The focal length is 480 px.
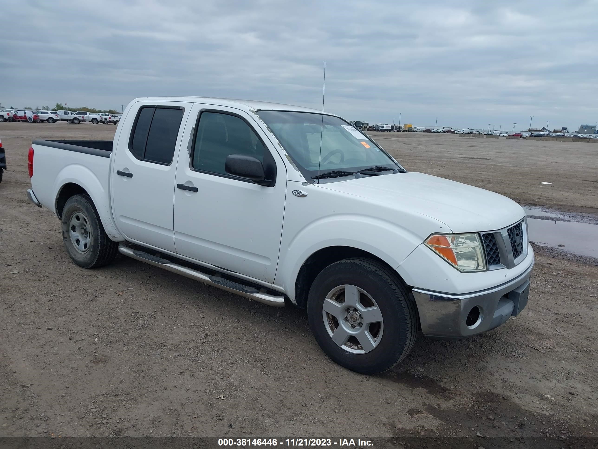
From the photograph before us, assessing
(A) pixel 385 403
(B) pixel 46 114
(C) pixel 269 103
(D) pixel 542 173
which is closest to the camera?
(A) pixel 385 403

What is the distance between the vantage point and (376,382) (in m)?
3.44

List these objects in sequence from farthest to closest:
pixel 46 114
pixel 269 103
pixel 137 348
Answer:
pixel 46 114
pixel 269 103
pixel 137 348

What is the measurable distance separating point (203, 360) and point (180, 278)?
195 centimetres

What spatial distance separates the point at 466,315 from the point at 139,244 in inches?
134

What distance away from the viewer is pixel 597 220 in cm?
913

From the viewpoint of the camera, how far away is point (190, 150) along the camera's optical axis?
4.36 metres

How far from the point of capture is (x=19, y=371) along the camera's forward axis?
11.1 ft

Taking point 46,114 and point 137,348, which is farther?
point 46,114

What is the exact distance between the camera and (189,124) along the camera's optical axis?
14.5 feet

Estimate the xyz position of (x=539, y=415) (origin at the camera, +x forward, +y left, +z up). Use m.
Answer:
(3.12, -1.58, -1.25)

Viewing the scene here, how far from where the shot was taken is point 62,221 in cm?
564

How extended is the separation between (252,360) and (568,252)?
5.28 meters

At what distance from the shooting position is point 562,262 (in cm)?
636

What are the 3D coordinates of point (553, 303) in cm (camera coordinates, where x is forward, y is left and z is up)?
(496, -265, -83)

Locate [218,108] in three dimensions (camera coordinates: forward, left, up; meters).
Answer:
(4.27, 0.72, 1.04)

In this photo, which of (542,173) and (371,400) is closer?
(371,400)

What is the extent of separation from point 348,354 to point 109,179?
3.16 metres

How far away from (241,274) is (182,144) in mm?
1338

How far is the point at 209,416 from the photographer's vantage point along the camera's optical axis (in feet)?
9.78

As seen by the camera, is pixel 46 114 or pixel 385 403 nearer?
pixel 385 403

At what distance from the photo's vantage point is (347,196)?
3.42m

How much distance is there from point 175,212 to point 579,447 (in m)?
3.54
